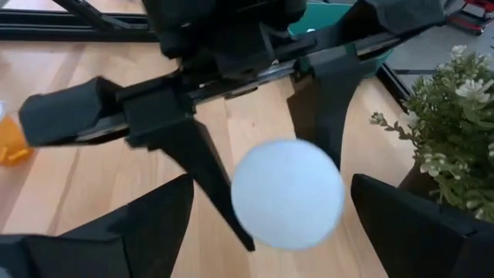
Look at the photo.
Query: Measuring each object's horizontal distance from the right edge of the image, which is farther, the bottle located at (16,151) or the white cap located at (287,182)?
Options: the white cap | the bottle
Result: the bottle
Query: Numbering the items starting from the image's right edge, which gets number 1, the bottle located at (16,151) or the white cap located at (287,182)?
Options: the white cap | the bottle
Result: the white cap
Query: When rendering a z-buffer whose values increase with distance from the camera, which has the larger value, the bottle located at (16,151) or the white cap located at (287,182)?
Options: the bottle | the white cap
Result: the bottle
